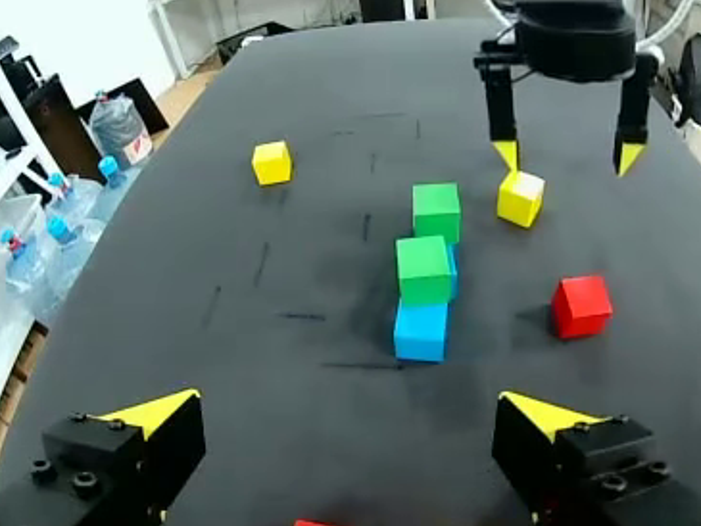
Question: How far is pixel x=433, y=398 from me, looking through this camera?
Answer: 23.7 centimeters or so.

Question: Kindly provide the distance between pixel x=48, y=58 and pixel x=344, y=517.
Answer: 249.1 centimeters

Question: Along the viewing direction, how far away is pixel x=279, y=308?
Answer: Estimated at 29.8 centimeters.

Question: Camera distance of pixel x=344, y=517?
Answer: That's 19.8 centimeters.

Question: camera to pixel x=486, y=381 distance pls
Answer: About 23.7 centimeters from the camera.

